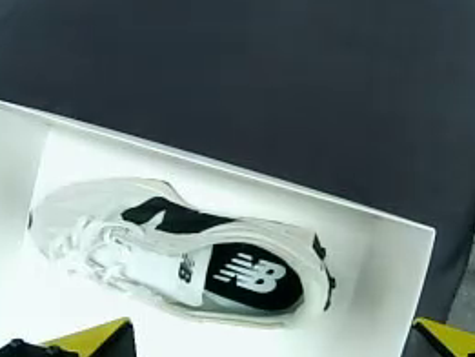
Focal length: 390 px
Question: width check, the shoe at (126, 234) vs 10 cm: is it wider
Return a boolean.
Answer: false

Question: distance from camera to the shoe at (126, 234)? In cm, please. Just the number.
Answer: 29.0

